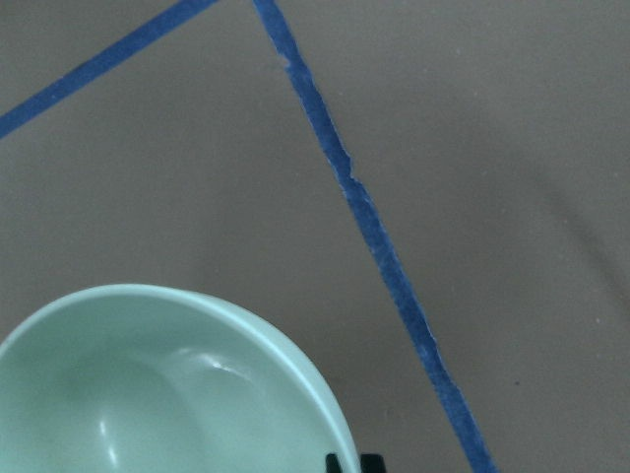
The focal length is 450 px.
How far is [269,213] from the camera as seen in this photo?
205 mm

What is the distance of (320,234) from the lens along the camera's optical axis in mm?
200

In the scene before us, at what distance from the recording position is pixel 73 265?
226 mm

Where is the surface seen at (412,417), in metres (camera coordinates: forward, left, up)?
(0.196, -0.042, -0.079)

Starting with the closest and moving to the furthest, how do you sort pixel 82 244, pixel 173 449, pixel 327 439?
pixel 327 439
pixel 173 449
pixel 82 244

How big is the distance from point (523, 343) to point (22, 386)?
20.4cm

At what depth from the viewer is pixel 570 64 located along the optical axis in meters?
0.177

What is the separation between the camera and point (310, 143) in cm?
19.9

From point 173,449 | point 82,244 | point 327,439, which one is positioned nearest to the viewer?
point 327,439

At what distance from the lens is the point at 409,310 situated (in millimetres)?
194

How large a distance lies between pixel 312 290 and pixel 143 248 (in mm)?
85

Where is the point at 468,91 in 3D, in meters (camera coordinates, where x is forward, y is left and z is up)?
(0.185, -0.062, 0.059)

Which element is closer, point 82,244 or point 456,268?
point 456,268

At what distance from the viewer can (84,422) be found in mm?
195

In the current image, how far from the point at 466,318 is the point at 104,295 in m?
0.146

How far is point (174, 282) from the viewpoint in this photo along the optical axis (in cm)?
21.5

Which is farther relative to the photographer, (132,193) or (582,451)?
(132,193)

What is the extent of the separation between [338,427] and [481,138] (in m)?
0.128

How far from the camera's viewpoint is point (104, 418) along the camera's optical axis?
19.7 centimetres

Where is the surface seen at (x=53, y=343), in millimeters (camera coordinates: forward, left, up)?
(182, 105, -43)

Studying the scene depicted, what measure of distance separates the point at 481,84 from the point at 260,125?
0.095 m

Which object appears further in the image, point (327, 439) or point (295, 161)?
point (295, 161)

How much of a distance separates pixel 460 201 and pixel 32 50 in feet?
0.714
